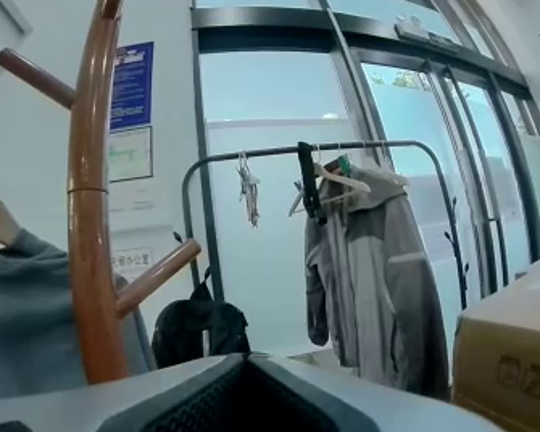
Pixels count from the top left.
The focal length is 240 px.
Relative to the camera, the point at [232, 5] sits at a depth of 4.3 feet.
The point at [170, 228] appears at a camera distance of 2.6 feet.
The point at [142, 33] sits 2.9 feet from the camera.
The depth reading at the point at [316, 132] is 4.4 feet.
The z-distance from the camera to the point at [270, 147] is 4.2 feet.
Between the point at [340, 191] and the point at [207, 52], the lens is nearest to the point at [340, 191].
